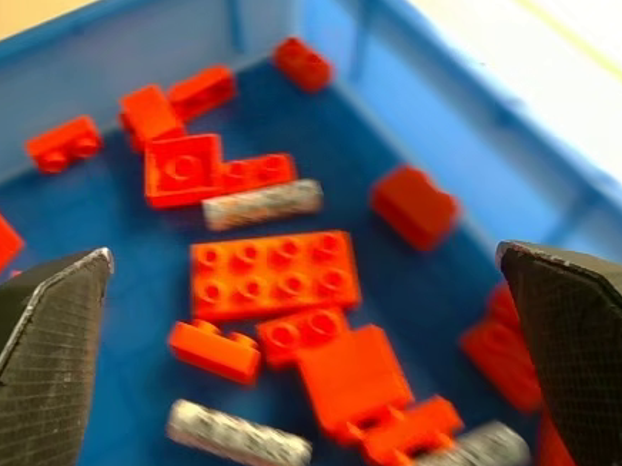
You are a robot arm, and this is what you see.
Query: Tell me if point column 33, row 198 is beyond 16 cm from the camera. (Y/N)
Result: Y
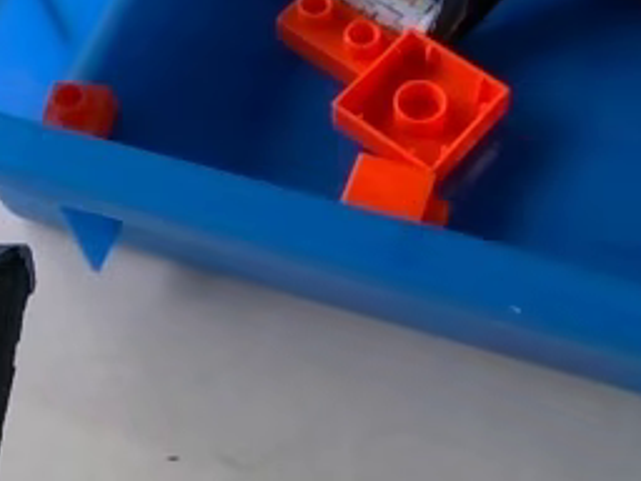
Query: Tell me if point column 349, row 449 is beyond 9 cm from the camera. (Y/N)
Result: Y
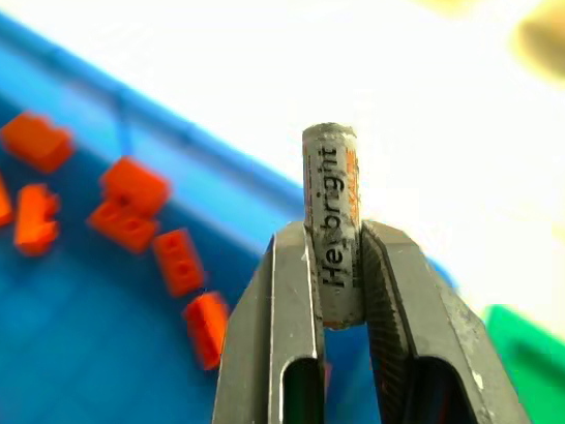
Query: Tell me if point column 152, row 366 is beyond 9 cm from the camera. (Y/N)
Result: Y
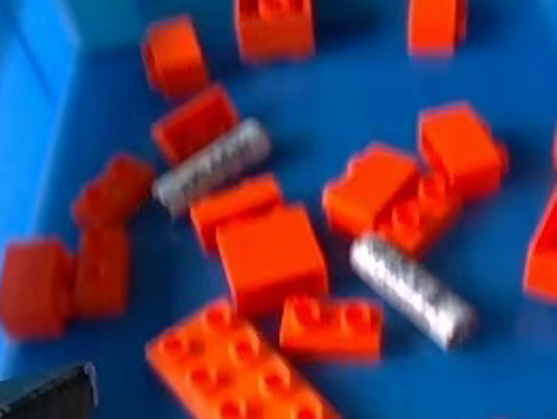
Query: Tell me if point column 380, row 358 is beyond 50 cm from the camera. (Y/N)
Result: N
